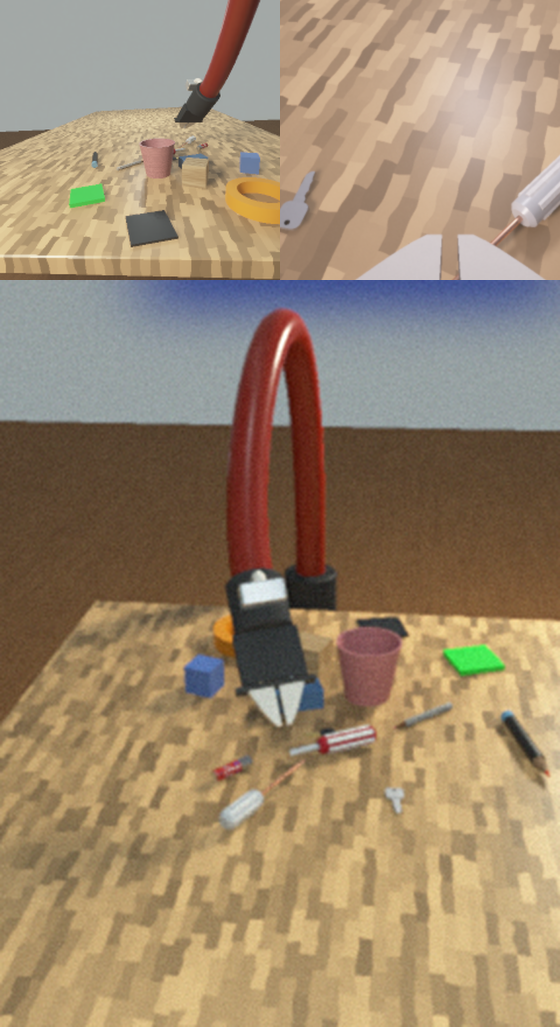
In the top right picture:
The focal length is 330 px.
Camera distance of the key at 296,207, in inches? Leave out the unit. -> 9.1
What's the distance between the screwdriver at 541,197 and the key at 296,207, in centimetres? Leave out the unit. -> 16.0
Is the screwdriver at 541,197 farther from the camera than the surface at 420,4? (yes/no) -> no
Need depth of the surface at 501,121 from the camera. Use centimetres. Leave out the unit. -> 25.3
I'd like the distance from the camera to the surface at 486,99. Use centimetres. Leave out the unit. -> 27.0
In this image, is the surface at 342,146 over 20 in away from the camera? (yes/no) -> no
